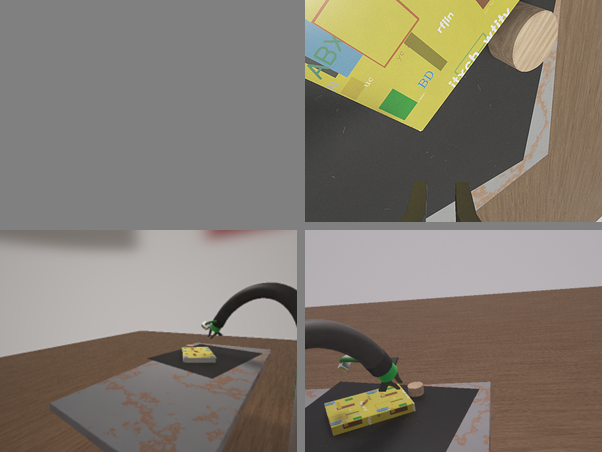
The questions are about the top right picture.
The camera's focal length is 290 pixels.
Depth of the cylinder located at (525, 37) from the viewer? ~23.0 centimeters
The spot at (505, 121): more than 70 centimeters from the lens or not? No
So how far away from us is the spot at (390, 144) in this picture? ~24.6 centimeters
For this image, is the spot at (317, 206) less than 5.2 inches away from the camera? No
